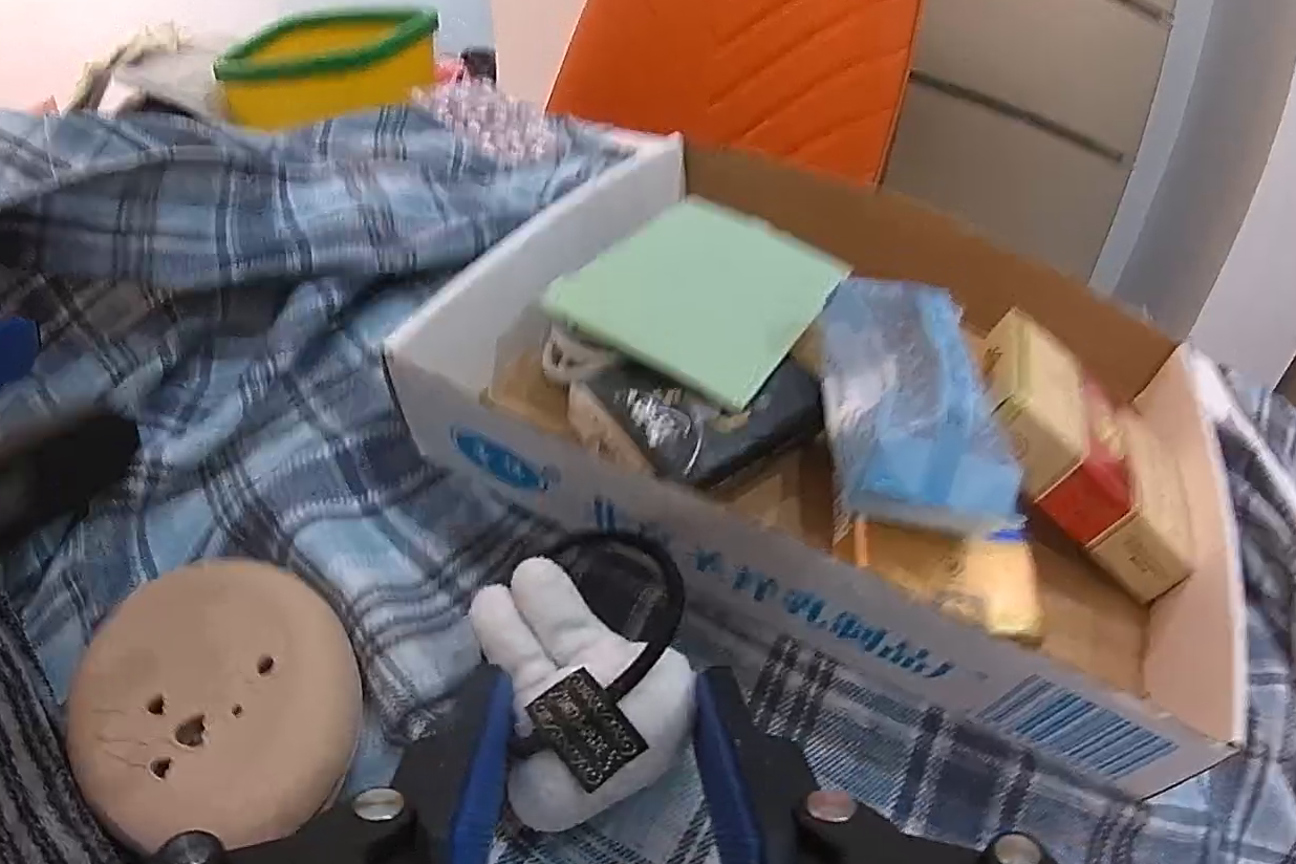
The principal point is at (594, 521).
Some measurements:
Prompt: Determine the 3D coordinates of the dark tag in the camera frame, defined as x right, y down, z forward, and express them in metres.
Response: -0.003, 0.037, 0.114

